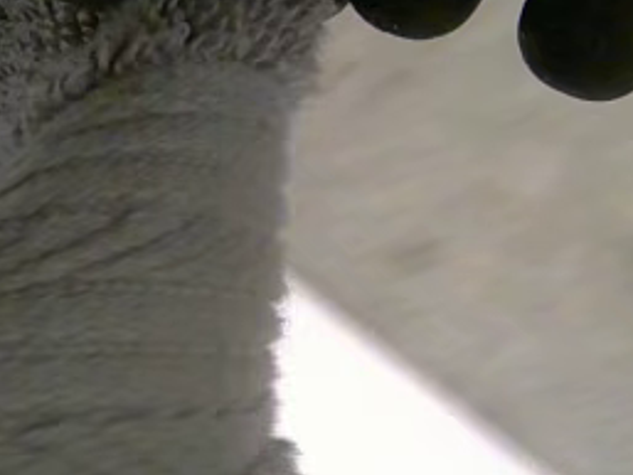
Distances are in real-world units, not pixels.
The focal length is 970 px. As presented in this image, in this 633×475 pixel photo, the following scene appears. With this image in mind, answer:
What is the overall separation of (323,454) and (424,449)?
88mm

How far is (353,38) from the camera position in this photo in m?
0.666

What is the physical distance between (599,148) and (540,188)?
0.150 feet

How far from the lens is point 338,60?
67.4cm

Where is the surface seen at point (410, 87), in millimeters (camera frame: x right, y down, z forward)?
(64, -103, 658)

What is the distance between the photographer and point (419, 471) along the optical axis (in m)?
0.600

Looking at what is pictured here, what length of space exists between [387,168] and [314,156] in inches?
2.18

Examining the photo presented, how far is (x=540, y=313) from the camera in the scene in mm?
659

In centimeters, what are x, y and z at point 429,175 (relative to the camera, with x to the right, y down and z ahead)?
(7.7, -4.3, 66.6)

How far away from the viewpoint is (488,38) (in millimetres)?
631

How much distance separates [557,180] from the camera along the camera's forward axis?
25.02 inches

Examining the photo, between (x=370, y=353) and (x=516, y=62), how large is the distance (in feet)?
0.732

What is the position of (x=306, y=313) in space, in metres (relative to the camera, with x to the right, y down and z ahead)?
(-0.007, 0.051, 0.692)

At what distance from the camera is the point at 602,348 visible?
649 millimetres

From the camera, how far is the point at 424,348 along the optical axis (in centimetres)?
69.4

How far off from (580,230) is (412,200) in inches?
4.42

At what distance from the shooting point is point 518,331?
667mm
